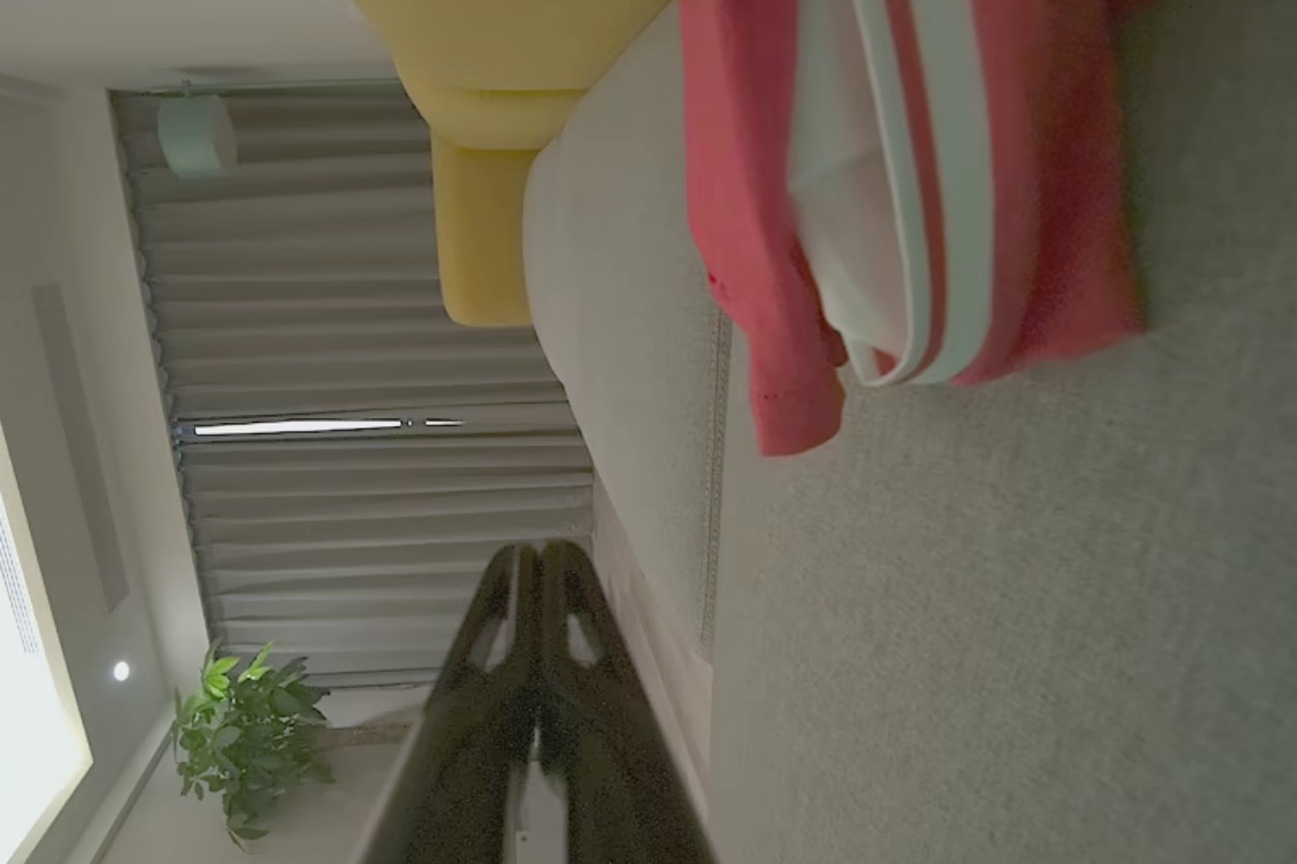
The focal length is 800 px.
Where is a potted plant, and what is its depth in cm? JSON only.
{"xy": [249, 737], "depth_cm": 335.3}
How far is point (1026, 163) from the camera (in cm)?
12.7
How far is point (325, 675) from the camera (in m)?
4.32
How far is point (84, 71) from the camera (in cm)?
282.6
